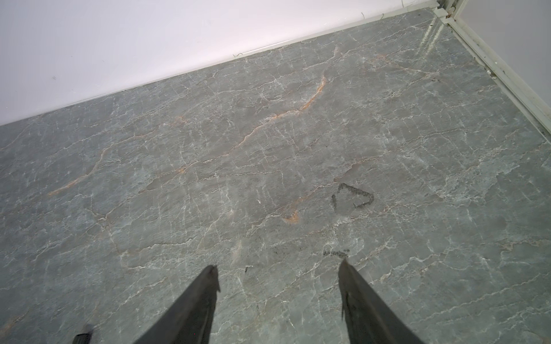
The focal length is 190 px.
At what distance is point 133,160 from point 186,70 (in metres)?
0.19

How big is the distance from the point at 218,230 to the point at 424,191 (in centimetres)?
25.0

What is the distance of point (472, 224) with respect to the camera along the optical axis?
202 mm

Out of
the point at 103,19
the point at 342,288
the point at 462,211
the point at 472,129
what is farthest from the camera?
the point at 103,19

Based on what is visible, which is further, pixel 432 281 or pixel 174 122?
pixel 174 122

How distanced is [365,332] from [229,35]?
0.43 metres

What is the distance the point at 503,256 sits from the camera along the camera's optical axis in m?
0.19

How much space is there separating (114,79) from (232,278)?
0.45 meters

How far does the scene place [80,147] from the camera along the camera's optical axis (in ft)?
1.15

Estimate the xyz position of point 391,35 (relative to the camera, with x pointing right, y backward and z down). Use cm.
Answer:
(19.5, -33.4, -21.1)

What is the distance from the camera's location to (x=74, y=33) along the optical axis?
333mm

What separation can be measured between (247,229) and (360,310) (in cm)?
18.5

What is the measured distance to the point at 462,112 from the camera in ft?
0.84

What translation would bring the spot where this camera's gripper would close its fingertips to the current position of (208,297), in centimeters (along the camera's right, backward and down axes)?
(-3.0, 1.0, 0.4)

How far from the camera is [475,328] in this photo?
170 millimetres

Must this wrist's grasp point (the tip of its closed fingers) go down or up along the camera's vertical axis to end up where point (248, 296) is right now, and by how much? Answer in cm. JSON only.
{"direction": "down", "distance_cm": 8.3}

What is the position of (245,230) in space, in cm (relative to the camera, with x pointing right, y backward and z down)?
(-4.1, -23.9, 7.5)

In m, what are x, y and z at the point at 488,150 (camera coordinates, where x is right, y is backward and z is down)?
(0.249, -0.230, -0.016)

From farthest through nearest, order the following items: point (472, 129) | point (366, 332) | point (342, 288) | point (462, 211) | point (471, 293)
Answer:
point (472, 129), point (462, 211), point (471, 293), point (342, 288), point (366, 332)

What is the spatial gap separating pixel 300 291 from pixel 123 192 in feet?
0.94

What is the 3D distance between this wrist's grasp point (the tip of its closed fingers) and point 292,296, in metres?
0.14

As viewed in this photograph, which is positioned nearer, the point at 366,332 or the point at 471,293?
the point at 366,332

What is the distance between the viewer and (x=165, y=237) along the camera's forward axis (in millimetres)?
253

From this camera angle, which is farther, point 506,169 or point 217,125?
point 217,125

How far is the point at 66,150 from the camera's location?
353 mm

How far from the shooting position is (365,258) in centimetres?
20.6

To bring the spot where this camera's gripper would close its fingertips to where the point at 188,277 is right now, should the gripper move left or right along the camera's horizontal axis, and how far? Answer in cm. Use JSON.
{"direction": "left", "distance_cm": 10.6}
